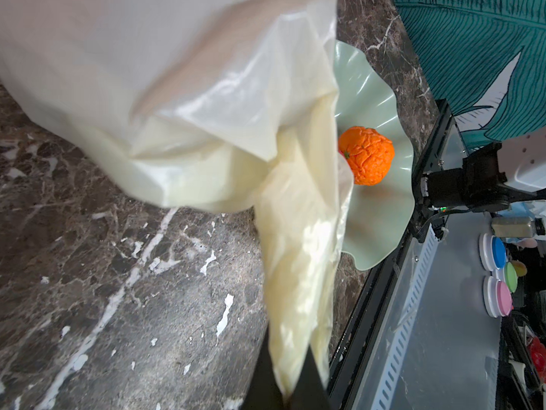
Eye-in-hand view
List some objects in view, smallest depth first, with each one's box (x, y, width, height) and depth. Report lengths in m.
1. orange brain-shaped ball: [338, 126, 57, 60]; 0.287 m
2. light green scalloped bowl: [334, 41, 81, 229]; 0.317 m
3. clear plastic bottle: [491, 217, 47, 21]; 0.687 m

